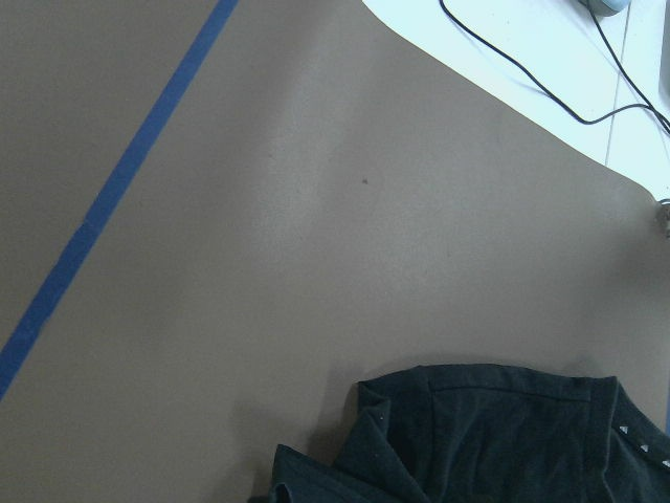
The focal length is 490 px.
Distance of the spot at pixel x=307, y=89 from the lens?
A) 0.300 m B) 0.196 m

A) 0.300 m

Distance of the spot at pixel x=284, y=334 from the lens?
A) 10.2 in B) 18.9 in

A) 10.2 in

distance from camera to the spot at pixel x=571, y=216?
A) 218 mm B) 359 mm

B) 359 mm

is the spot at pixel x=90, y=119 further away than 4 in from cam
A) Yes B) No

A) Yes

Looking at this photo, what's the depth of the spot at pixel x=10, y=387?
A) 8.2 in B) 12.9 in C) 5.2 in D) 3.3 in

A) 8.2 in

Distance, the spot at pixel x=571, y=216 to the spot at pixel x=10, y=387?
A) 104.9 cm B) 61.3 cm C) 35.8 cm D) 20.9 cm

C) 35.8 cm

